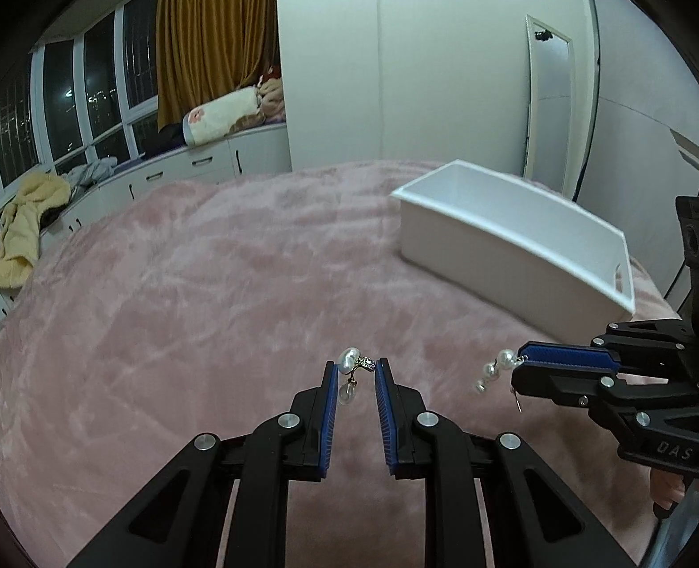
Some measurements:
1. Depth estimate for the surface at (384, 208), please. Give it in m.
Roughly 0.438 m from the viewpoint.
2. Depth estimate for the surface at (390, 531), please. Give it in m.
Roughly 0.127 m from the viewpoint.
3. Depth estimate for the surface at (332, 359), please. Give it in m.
Roughly 0.236 m from the viewpoint.
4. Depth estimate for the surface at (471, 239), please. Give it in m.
Roughly 0.261 m from the viewpoint.
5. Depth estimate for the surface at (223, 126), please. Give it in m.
Roughly 1.142 m from the viewpoint.
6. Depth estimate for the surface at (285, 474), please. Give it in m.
Roughly 0.060 m from the viewpoint.
